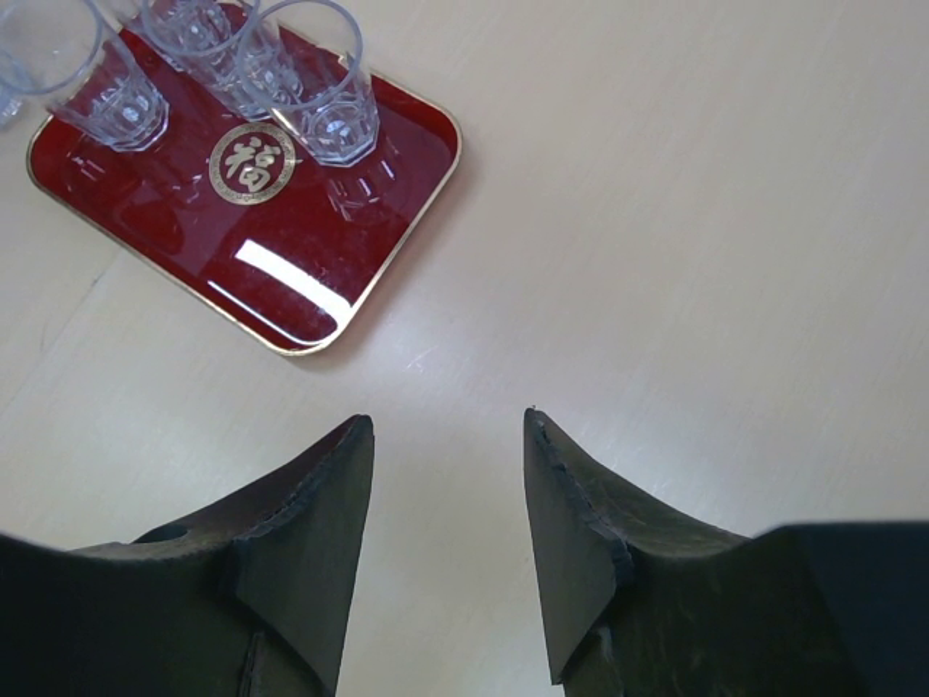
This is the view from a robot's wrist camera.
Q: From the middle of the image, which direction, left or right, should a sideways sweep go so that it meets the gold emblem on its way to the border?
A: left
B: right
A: A: left
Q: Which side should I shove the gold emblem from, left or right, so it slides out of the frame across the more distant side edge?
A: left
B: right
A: A: left
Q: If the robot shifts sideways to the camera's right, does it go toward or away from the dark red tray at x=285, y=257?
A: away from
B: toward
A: A: away from
